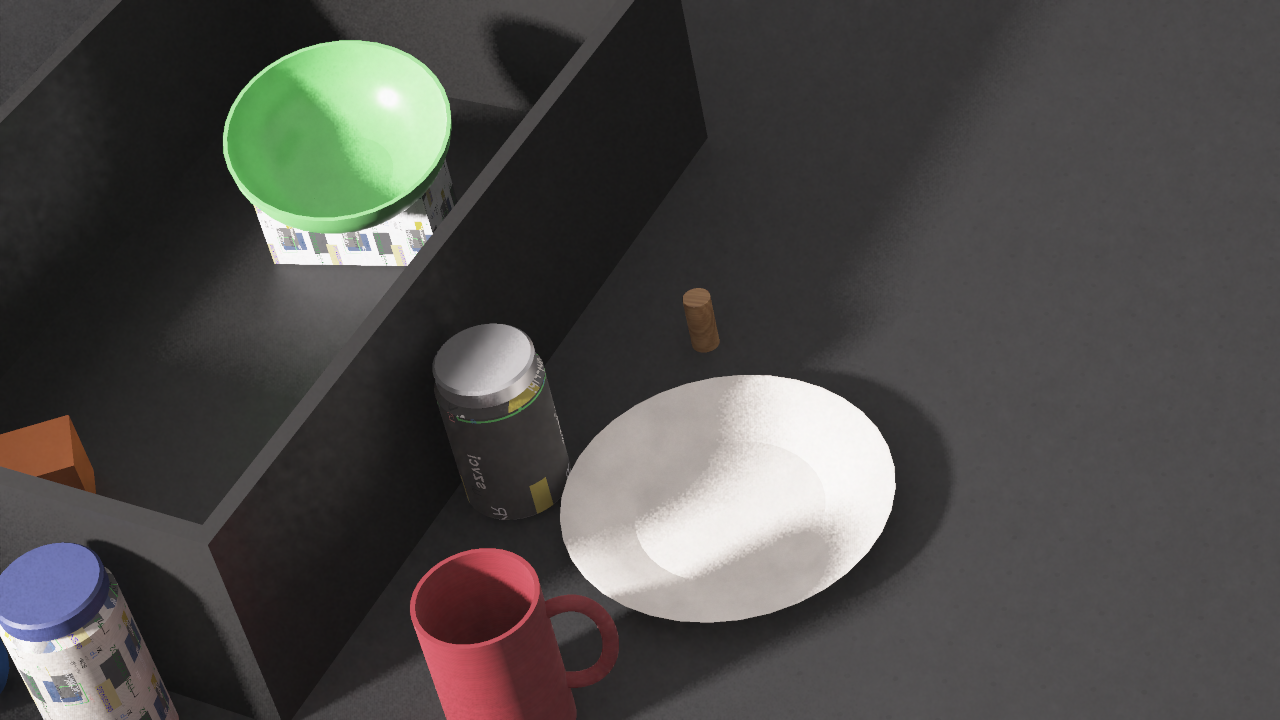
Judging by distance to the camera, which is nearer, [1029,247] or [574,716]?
[574,716]

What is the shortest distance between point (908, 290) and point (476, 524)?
34.7 centimetres

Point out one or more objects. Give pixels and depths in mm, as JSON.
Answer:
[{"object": "jar", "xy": [501, 421], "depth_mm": 1630}, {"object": "cylinder", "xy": [701, 320], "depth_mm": 1763}]

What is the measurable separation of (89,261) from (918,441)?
0.667 metres

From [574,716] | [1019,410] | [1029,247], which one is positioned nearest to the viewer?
[574,716]

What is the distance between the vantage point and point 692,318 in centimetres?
176.3

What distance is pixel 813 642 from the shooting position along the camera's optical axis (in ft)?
5.177

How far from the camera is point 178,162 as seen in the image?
6.635ft

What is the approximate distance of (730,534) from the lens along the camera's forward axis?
5.413 feet

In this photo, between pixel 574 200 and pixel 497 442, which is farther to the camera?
pixel 574 200

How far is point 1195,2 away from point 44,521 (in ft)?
3.163

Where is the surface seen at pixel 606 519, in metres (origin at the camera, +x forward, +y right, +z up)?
(1.669, -0.022, -0.103)

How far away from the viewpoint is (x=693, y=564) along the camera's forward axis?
1.636 m

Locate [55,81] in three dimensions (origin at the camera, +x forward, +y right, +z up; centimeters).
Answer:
(187.4, -42.5, 20.3)

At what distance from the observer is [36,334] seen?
1.914 metres

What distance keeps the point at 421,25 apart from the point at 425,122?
17.6 cm

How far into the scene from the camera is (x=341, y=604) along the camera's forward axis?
1.629 m

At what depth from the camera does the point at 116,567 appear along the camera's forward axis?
1.558m
